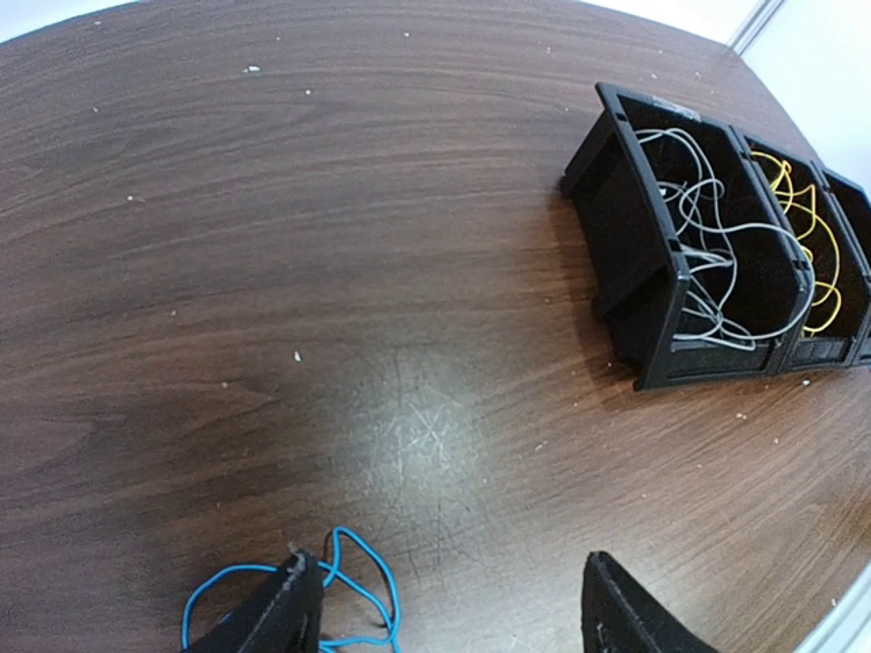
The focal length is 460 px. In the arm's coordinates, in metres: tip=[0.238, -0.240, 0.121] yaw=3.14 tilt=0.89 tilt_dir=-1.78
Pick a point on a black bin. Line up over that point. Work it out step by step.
Black bin: at (643, 265)
Where the gripper would land: (390, 557)
Gap right in the picture ≈ 0.112 m
Gap up in the picture ≈ 0.135 m
Picture right, in the arm's axes = (cos(yaw), sin(yaw)) = (cos(3.14), sin(3.14)) = (-1.000, 0.002)
Picture up, in the arm's axes = (-sin(yaw), cos(yaw)) = (-0.002, -1.000)
Move = gap right × picture right + gap up × picture up = 0.112 × (-1.000, 0.002) + 0.135 × (-0.002, -1.000) = (-0.112, -0.135) m
Goal = tip + move = (0.238, -0.240) + (-0.112, -0.135) = (0.126, -0.375) m
Length of the move = √((-0.112)² + (-0.135)²) = 0.175 m
Already lined up (within 0.02 m)? 0.175 ≥ 0.02, so no
